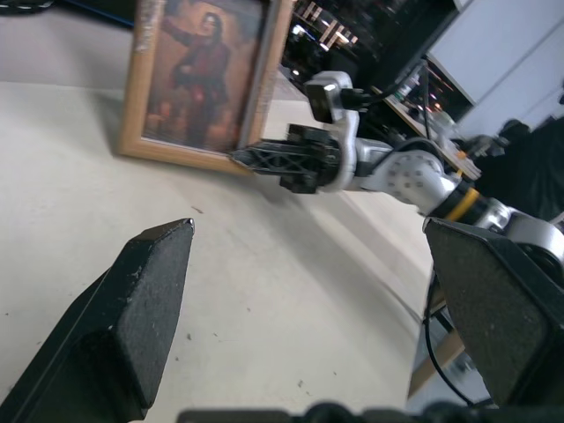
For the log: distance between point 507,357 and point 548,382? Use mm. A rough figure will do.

9 mm

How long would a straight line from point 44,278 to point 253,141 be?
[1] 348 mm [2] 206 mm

2

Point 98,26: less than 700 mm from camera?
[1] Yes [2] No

1

